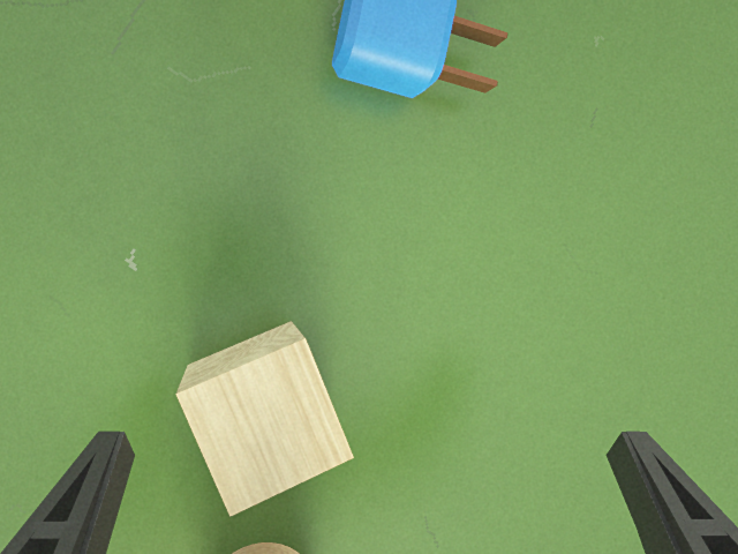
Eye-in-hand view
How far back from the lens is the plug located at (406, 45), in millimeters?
128 mm
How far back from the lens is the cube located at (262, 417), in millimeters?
115 mm
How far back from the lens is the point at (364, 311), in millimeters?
150 mm
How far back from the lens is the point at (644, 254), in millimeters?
171 mm
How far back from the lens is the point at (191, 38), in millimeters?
135 mm
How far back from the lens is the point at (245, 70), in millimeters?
139 mm
